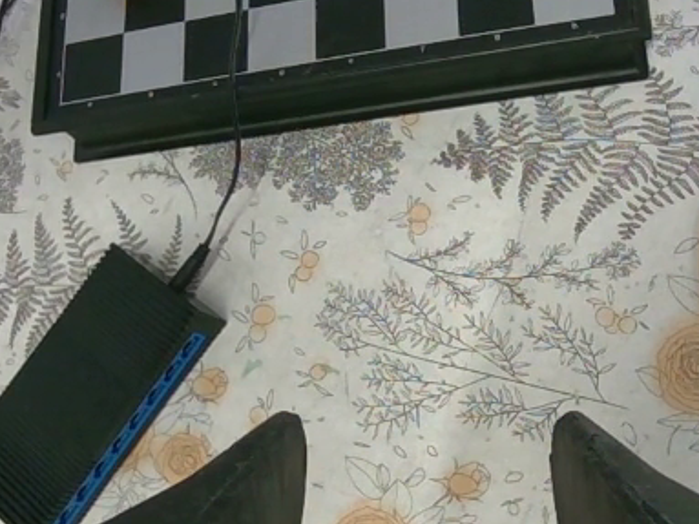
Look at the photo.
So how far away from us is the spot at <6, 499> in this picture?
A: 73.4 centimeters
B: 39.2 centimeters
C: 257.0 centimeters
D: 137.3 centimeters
B
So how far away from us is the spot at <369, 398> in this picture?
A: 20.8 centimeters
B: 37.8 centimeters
B
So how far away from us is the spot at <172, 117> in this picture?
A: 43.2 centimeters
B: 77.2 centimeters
A
